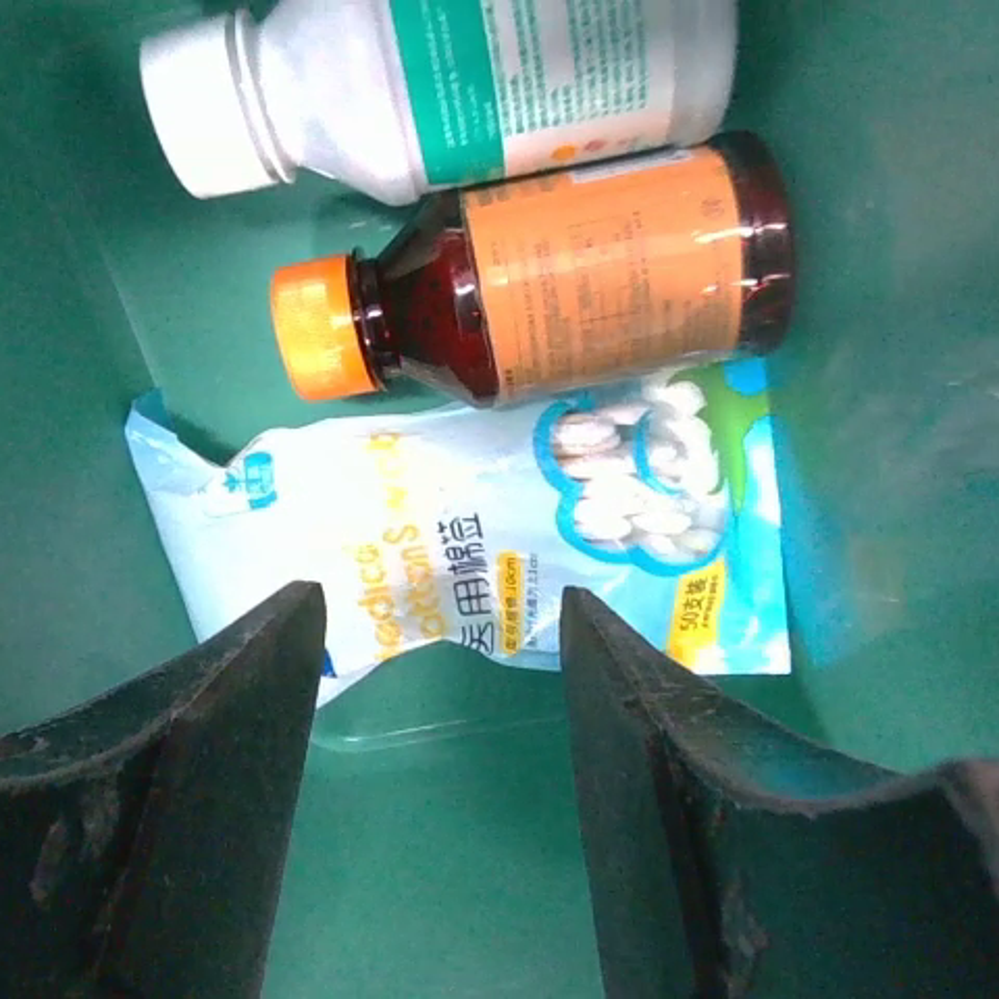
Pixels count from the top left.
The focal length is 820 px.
1. If a robot wrongly reported which side of the brown bottle @ [621, 269] the orange cap @ [311, 292] is on, what did it report, right or left?
Right
2. Passing an item from the spot of the brown bottle @ [621, 269] to the spot of the orange cap @ [311, 292], which image direction does it move: left or right?
Left
